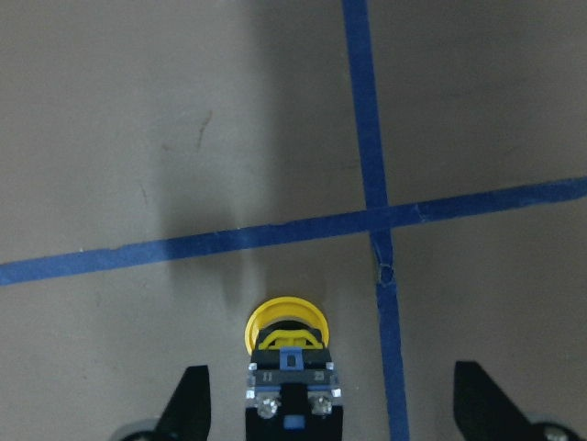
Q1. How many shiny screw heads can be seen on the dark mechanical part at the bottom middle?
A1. Two

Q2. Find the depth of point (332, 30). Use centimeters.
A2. about 16.4cm

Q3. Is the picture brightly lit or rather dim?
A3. Rather dim, with soft shadows

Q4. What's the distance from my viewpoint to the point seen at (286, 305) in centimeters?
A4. about 19.0cm

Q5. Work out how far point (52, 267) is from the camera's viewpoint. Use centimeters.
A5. about 18.2cm

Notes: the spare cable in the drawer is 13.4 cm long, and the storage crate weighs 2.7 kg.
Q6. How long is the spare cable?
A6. 13.4 cm

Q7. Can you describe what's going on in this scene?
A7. The camera looks down on a plain grey-brown surface marked with crossing strips of blue tape. Near the bottom, a round yellow object sits by the tip of a dark mechanical part with blue pieces and two metal screws. Dark, blurry shapes poke in at the lower left and lower right.

